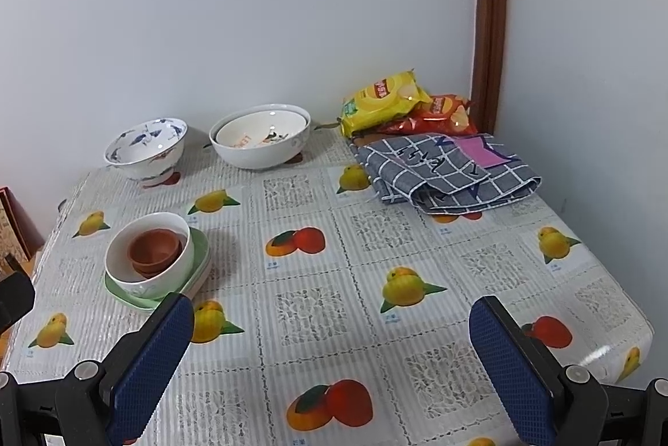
Which one is more distant from the lens: the blue-patterned bowl at x=145, y=162 or the yellow snack bag? Answer in JSON.
Answer: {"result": "yellow snack bag"}
Report the depth value at the wide white bowl at x=263, y=149. In cm, please. A rough figure will do. Answer in JSON.
Answer: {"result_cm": 58}
Guess the length of the yellow snack bag. In cm, please. A rough figure will do. Answer in JSON.
Answer: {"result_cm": 17}
The blue-patterned bowl at x=145, y=162 and the grey checked cloth at x=438, y=172: distance in cm? A rough figure will do. Answer in JSON.
Answer: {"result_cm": 50}
